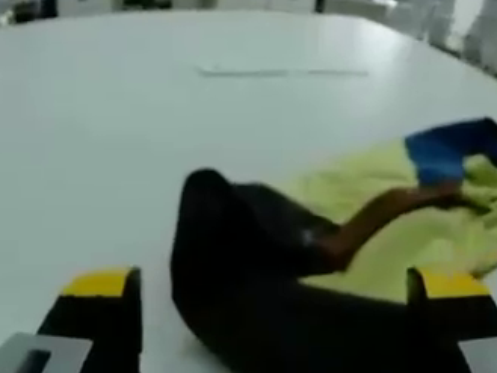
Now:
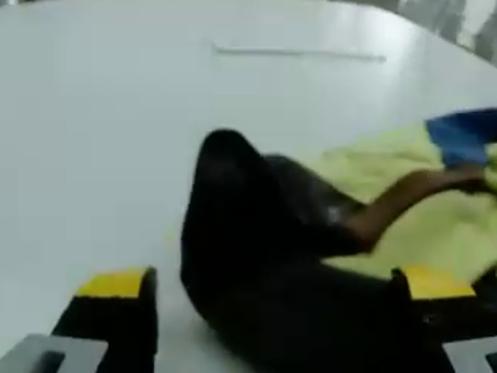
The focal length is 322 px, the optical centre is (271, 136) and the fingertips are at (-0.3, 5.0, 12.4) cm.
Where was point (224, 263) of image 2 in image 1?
[206, 287]
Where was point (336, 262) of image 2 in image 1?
[312, 280]
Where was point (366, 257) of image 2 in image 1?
[340, 275]
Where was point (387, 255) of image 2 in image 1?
[361, 273]
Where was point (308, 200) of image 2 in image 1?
[283, 224]
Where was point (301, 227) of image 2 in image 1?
[278, 249]
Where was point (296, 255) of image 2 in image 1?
[273, 277]
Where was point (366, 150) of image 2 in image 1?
[343, 171]
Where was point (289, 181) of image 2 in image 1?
[263, 208]
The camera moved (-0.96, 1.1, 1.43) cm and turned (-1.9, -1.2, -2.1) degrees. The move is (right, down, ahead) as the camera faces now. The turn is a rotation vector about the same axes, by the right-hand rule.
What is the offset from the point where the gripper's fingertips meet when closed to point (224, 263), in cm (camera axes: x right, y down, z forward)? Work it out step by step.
Same point in image 1: (206, 287)
Lens distortion: too large to triangulate
Depth by eye ≈ 11.7 cm
Right of the camera ≈ -1.8 cm
Down from the camera ≈ 5.0 cm
Offset = (right, down, depth) - fingertips = (-1.8, 5.0, 11.7) - (-0.3, 5.0, 12.4) = (-1.5, 0.0, -0.7) cm
Would the fingertips close on that exact spot? yes
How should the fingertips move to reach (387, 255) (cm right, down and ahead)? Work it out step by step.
Same point in image 1: (361, 273)
Lens distortion: too large to triangulate
Depth by eye ≈ 15.2 cm
Right of the camera ≈ 6.1 cm
Down from the camera ≈ 6.3 cm
Offset = (right, down, depth) - fingertips = (6.1, 6.3, 15.2) - (-0.3, 5.0, 12.4) = (6.4, 1.3, 2.8) cm
Would the fingertips close on that exact spot? no
